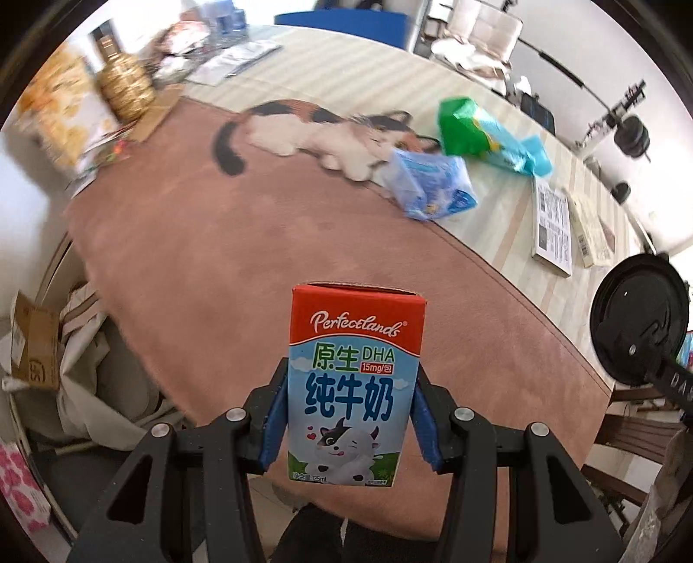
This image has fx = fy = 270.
Between the point at (381, 505) and the point at (162, 232), the more distant from the lens is the point at (162, 232).
The estimated depth of the point at (436, 207) from the camera is 26.3 cm.
The distance separating the point at (162, 232) and the point at (436, 207) is roughly 31.5 cm.
The distance between the camera and the point at (370, 98) comes out to 32.8 cm.
The point at (403, 372) appears at a camera distance of 9.3 cm.
The point at (160, 157) is at a depth of 28.5 cm.
